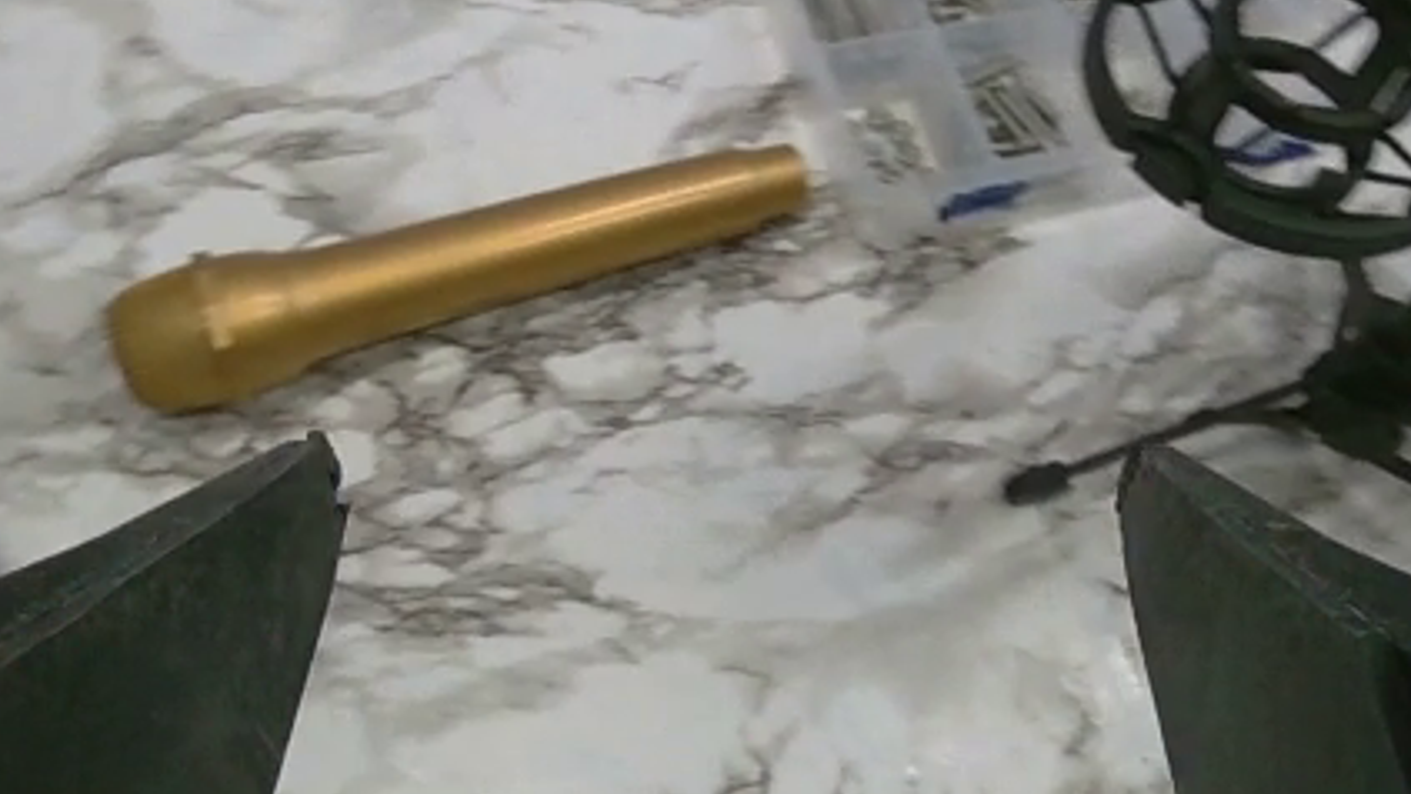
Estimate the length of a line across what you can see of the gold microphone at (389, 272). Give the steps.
Physical size ≈ 22.5 cm
Edges: (118, 361), (774, 147)
Apparent size = sqrt((774 - 118)^2 + (361 - 147)^2) = 690 px
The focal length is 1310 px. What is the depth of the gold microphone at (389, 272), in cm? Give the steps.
Distance = focal length * physical size / apparent size = 1310 * 22.5 / 690 = 42.7 cm
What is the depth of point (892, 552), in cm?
42.9
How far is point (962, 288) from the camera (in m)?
0.481
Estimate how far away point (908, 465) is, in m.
0.444
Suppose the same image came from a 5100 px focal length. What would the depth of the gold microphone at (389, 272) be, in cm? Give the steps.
Distance = focal length * physical size / apparent size = 5100 * 22.5 / 690 = 166.3 cm
